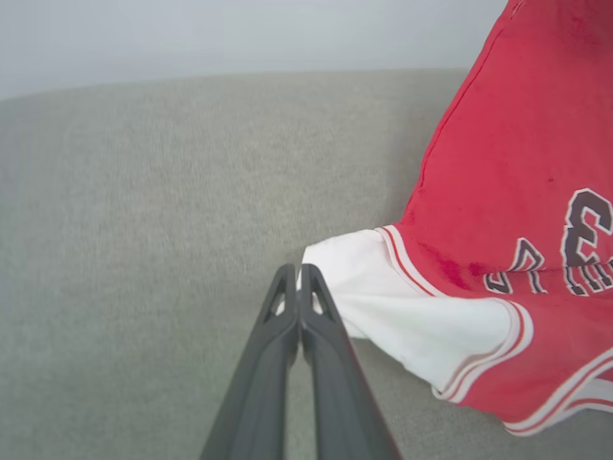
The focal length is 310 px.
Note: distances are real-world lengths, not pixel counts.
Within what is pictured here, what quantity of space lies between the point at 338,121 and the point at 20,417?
0.325 meters

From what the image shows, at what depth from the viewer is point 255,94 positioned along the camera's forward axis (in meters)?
0.324

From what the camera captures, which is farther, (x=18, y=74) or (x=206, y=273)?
(x=18, y=74)

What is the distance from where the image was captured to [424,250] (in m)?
0.217

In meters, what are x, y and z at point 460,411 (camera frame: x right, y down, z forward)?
(0.098, 0.116, 0.201)

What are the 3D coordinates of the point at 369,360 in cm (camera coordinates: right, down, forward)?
(4.1, 8.5, 20.7)

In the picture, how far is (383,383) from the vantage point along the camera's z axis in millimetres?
202

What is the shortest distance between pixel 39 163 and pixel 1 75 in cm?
29.1

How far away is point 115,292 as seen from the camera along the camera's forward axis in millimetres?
211

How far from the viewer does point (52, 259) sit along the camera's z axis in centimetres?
22.0

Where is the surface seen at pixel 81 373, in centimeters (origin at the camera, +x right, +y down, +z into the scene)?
(-13.8, 8.8, 18.9)

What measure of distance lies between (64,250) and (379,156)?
265 mm

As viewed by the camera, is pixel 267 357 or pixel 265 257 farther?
pixel 265 257

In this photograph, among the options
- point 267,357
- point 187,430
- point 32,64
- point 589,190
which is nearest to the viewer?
point 267,357

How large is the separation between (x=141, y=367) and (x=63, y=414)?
1.97 inches

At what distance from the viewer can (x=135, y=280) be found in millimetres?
215

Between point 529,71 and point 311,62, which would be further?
point 311,62

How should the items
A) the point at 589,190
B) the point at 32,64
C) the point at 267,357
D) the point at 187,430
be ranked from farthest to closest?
the point at 32,64
the point at 589,190
the point at 187,430
the point at 267,357

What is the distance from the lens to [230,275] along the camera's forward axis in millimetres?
221

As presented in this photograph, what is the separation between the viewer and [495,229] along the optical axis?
0.777 ft

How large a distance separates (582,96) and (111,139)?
0.406 metres

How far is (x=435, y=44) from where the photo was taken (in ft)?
1.853

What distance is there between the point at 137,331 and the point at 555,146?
13.45 inches
